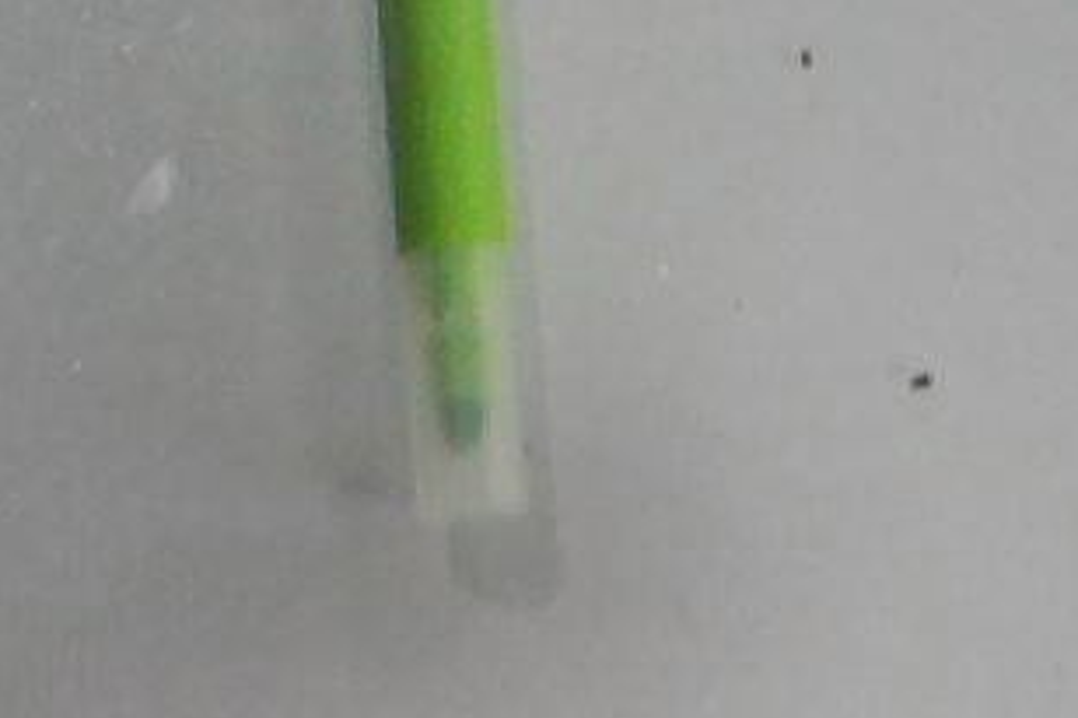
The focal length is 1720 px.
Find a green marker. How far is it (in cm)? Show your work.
Position in the image: (470, 316)
Edge pixels: (391, 143), (503, 135)
Size in pixels = √((503 − 391)² + (143 − 135)²) = 112 px
Physical size ≈ 1.6 cm
Distance from the camera = focal length × physical size ÷ size in pixels = 1720 × 1.6 ÷ 112 = 24.6 cm
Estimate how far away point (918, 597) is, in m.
0.247
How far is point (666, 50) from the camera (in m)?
0.250
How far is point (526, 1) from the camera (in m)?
0.250
